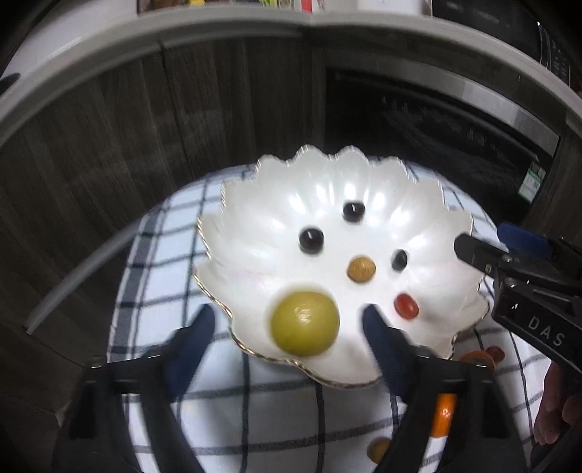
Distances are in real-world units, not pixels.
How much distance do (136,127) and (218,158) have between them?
0.674 ft

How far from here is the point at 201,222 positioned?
192mm

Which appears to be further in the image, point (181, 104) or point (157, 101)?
point (181, 104)

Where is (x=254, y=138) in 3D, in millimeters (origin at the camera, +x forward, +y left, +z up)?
(495, 83, 266)

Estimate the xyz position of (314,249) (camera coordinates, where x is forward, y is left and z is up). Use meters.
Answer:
(0.239, -0.028, -0.003)

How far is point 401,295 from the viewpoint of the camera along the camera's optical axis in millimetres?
191

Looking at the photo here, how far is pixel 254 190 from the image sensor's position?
25.7 centimetres

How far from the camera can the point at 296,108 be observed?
52.8cm

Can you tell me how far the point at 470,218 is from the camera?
0.610ft

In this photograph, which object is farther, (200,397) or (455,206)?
(455,206)

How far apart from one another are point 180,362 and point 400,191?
0.296m

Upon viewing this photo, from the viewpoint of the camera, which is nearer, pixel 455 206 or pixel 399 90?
pixel 455 206

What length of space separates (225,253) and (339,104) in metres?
0.531

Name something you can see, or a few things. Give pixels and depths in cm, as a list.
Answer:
- blueberry (399, 259): 21.5 cm
- green round fruit (305, 324): 14.7 cm
- red grape tomato (406, 306): 18.1 cm
- white scalloped bowl (327, 189): 29.2 cm
- brown fruit (361, 269): 20.4 cm

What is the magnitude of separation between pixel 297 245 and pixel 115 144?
1.176ft

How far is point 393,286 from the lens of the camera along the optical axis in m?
0.213

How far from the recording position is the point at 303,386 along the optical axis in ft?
0.522

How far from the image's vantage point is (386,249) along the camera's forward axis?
24.7 cm
